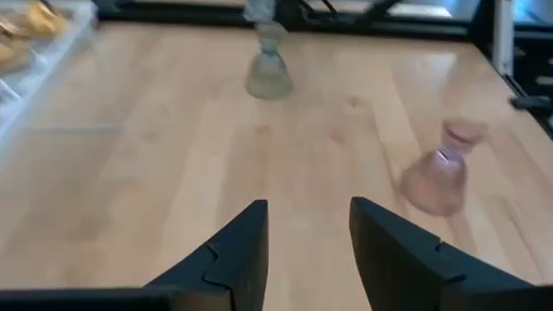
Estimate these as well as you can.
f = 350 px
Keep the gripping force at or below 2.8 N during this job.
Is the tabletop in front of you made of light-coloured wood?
Yes, the tabletop looks like light-coloured wood.

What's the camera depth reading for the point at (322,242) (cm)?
33.5

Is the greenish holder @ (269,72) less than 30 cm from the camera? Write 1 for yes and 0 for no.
0

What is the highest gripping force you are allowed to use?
2.8 N

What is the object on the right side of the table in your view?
A pinkish, see-through, narrow-necked glass-like object

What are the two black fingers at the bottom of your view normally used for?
They are normally used for gripping and holding objects.

